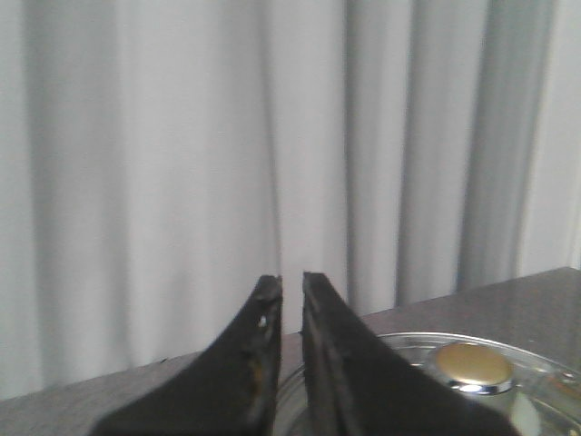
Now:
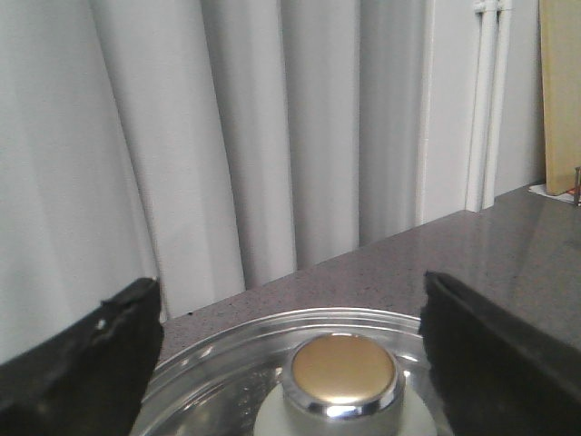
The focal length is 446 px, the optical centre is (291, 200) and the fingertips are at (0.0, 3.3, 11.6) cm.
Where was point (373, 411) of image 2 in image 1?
[494, 392]
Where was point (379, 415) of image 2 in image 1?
[498, 396]
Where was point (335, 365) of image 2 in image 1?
[468, 361]
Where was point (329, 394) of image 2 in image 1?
[463, 377]
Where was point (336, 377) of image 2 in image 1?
[468, 368]
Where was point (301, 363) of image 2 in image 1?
[443, 357]
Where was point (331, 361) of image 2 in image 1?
[465, 358]
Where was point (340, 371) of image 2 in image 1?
[472, 365]
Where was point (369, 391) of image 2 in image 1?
[491, 380]
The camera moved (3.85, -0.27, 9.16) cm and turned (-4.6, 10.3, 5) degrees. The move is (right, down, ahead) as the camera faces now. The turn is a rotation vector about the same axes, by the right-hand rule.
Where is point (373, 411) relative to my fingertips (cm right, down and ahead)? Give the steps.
Same point in image 1: (494, 392)
Lens distortion: small
Corrected for the turn = (494, 392) rotated by (4.6, -10.3, -5) degrees = (412, 327)
Parallax in y = 327 - 411 = -84 px
Pixels from centre = 327 - 200 = 127 px
Depth = (focal length · move down - pixels from centre · move ahead) / parallax = (446 · (-0.27) - 127 · 9.16) / (-84) = (-120.42 - 1163.32) / (-84) = -1283.74 / (-84) = 15.3 cm
Right of the camera = (x - centre x) · depth / focal length = (373 - 291) · 15.3 / 446 = 2.8 cm
Down from the camera = (y - centre y) · depth / focal length = (411 - 200) · 15.3 / 446 = 7.2 cm
From the fingertips = (right, down, depth) - fingertips = (2.8, 7.2, 15.3) - (0.0, 3.3, 11.6) = (2.8, 3.9, 3.7) cm
Is that point where the fingertips would close? no
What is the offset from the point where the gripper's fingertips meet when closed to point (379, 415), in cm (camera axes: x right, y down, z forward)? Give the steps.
Same point in image 1: (498, 396)
Lens distortion: small
Corrected for the turn = (498, 396) rotated by (4.6, -10.3, -5) degrees = (416, 330)
Parallax in y = 330 - 415 = -85 px
Pixels from centre = 330 - 200 = 130 px
Depth = (focal length · move down - pixels from centre · move ahead) / parallax = (446 · (-0.27) - 130 · 9.16) / (-85) = (-120.42 - 1190.8) / (-85) = -1311.22 / (-85) = 15.4 cm
Right of the camera = (x - centre x) · depth / focal length = (379 - 291) · 15.4 / 446 = 3.0 cm
Down from the camera = (y - centre y) · depth / focal length = (415 - 200) · 15.4 / 446 = 7.4 cm
From the fingertips = (right, down, depth) - fingertips = (3.0, 7.4, 15.4) - (0.0, 3.3, 11.6) = (3.0, 4.1, 3.8) cm
Is that point where the fingertips would close? no
